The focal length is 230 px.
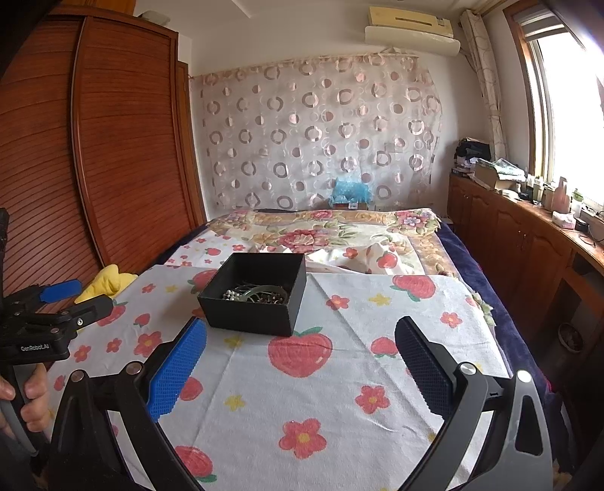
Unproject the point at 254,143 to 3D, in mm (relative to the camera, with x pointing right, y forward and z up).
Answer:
(-436, 1980, 1044)

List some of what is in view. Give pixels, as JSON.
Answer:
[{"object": "wooden wardrobe", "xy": [94, 170]}]

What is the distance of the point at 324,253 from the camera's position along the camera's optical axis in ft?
3.323

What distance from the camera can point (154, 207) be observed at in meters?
1.036

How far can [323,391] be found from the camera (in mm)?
216

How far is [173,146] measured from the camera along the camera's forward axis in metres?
1.106

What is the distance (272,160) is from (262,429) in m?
2.147

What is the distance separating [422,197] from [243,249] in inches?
67.37

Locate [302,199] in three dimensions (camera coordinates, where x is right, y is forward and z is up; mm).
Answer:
(18, 2181, 528)

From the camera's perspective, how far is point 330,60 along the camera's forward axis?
1.502 m

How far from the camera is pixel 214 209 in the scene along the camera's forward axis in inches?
92.77

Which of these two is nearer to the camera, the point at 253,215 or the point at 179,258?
the point at 179,258

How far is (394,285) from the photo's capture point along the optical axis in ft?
1.201

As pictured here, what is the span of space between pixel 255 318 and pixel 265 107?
6.873 feet

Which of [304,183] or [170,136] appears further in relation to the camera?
[304,183]

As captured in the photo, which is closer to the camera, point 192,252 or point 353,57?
point 192,252

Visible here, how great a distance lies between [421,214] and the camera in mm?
1276

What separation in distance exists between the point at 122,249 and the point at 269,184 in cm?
156.4
